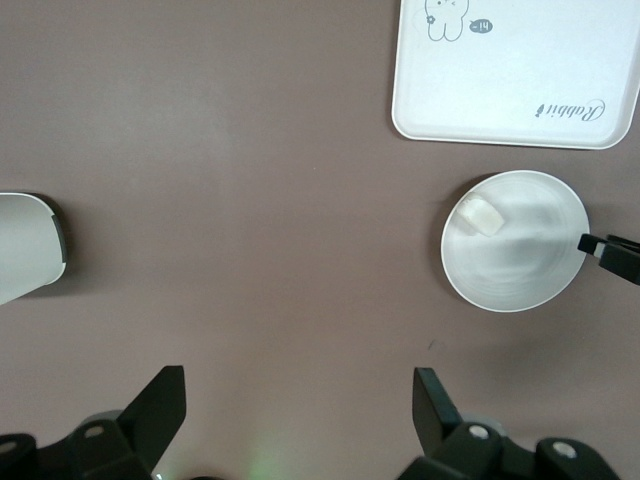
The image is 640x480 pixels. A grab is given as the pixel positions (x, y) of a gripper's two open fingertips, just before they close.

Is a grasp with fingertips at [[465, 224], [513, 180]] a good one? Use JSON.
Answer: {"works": false, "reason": "off_balance"}

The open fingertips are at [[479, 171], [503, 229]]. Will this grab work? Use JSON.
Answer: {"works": true}

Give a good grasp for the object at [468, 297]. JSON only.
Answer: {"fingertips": [[474, 175], [502, 228]]}

